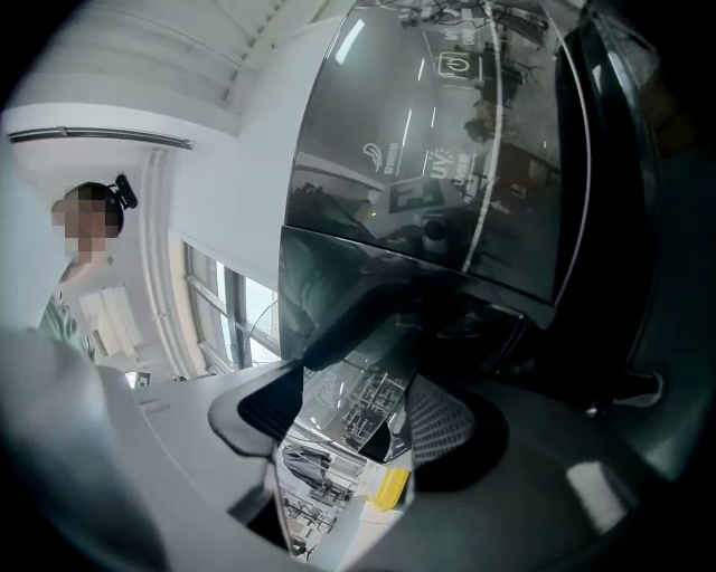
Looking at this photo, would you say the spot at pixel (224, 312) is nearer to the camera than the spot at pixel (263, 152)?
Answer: no
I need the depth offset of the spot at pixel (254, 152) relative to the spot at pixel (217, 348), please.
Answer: -162.4 centimetres
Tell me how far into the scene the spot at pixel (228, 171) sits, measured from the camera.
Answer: 109.3 centimetres
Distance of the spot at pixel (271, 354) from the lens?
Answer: 184.7 centimetres
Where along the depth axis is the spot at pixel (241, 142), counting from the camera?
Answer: 98.8 centimetres
